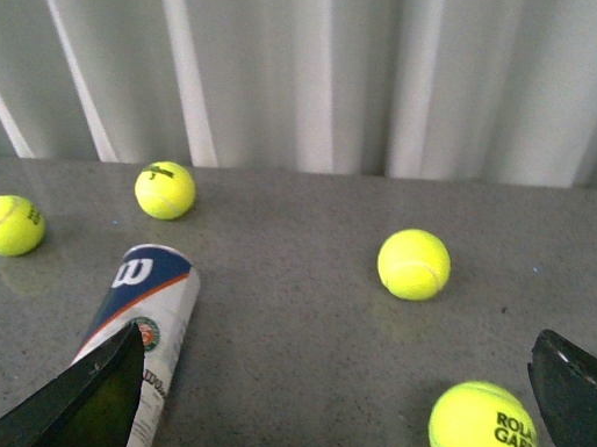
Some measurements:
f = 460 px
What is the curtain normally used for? Blocking light or giving privacy
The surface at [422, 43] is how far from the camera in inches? Roughly 20.6 inches.
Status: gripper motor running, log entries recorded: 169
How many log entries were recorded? There were 169 log entries recorded.
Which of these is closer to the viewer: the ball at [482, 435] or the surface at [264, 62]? The ball at [482, 435].
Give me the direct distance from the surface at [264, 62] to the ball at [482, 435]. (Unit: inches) Roughly 19.2 inches.
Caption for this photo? Tennis balls and a can on a dark surface
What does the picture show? Four yellow-green tennis balls and a Wilson ball can lying on a dark speckled surface, with a pale curtain behind and dark gripper fingers at the edges.
